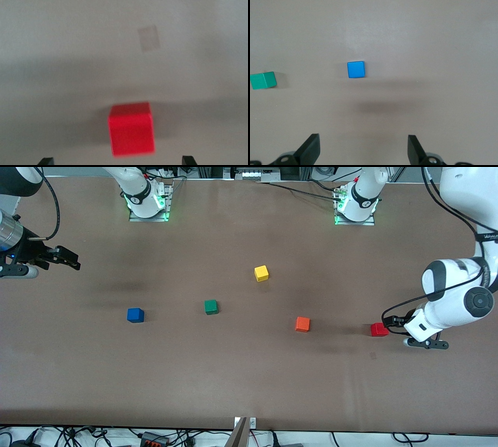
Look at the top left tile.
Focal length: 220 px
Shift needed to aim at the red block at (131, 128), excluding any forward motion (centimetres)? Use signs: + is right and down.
0.9, -0.1

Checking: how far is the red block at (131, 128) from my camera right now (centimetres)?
24.0

